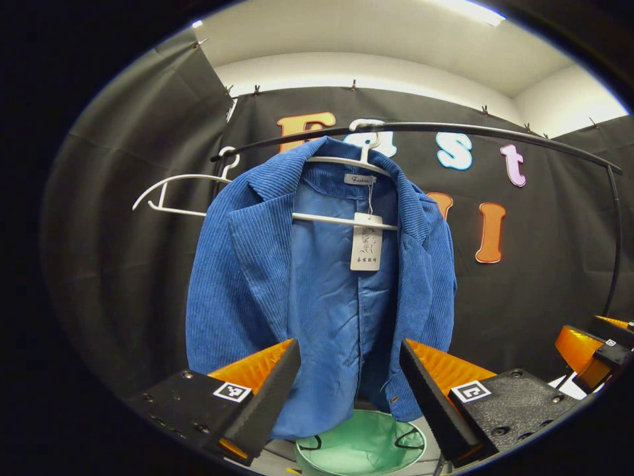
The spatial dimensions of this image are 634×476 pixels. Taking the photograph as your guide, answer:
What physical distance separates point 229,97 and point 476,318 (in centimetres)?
179.1

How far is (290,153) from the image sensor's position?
229 mm

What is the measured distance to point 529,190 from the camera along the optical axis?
0.59m

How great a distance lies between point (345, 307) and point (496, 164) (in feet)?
3.19

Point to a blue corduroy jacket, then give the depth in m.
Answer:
(321, 277), 0.303 m

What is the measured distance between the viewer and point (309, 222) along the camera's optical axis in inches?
10.72

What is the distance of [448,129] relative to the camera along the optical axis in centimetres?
22.8

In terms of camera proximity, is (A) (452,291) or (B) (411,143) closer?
(A) (452,291)

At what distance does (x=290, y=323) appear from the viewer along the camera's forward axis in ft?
0.82

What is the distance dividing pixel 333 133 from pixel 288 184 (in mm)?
180

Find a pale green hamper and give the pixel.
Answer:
[360,446]

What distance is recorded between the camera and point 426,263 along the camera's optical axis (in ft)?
0.92

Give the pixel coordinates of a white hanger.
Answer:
[360,163]

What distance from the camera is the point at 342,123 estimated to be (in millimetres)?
826

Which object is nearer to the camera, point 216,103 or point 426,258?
point 426,258

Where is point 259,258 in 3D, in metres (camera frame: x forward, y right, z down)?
(0.199, -0.056, 0.022)

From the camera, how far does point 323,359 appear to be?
30.4 centimetres

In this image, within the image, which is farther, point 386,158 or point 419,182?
point 419,182

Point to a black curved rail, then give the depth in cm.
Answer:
[459,129], 21.7 cm

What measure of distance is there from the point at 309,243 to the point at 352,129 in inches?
8.04

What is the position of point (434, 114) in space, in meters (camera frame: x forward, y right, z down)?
(0.749, 0.541, -0.699)
